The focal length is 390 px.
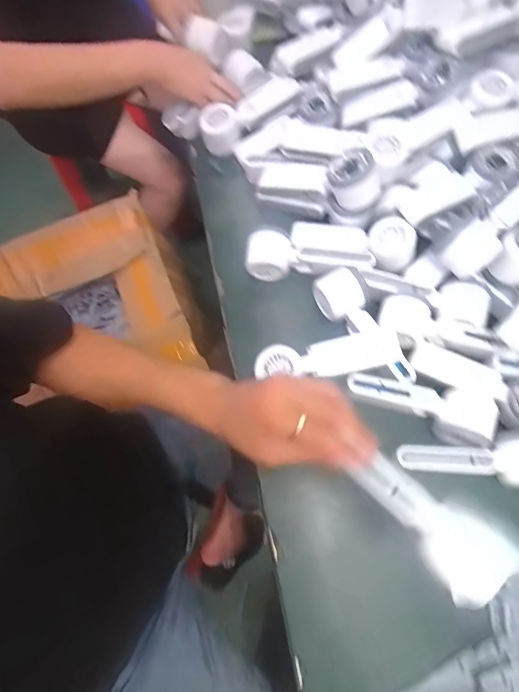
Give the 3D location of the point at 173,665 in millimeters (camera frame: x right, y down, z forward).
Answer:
(-123, 455, 549)

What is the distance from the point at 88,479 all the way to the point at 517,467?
1.839 ft

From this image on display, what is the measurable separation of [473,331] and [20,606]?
2.284ft

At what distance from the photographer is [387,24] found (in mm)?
545

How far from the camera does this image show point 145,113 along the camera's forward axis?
927mm

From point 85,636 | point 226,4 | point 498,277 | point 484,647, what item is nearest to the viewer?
point 484,647

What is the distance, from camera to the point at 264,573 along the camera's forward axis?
95.8 centimetres

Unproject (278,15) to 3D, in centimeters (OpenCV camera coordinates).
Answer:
(3.3, -56.7, 66.2)

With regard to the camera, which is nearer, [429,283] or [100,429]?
[429,283]

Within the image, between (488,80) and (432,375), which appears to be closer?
(432,375)

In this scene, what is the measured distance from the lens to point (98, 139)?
3.084 feet

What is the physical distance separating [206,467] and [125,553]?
0.555ft

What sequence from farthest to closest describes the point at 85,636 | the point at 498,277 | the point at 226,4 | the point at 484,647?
1. the point at 226,4
2. the point at 85,636
3. the point at 498,277
4. the point at 484,647

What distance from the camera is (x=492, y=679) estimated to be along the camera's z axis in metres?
0.384

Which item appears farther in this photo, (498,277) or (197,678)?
(197,678)

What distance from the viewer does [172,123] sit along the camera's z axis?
0.598m

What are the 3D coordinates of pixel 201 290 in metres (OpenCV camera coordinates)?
(-0.194, -0.186, 1.292)

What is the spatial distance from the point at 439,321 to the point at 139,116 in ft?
2.839

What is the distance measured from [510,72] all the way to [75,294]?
0.897 metres

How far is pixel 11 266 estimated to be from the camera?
2.970ft

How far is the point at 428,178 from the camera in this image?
1.757 feet

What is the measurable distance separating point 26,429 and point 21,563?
0.188 metres

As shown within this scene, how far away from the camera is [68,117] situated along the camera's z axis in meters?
0.879
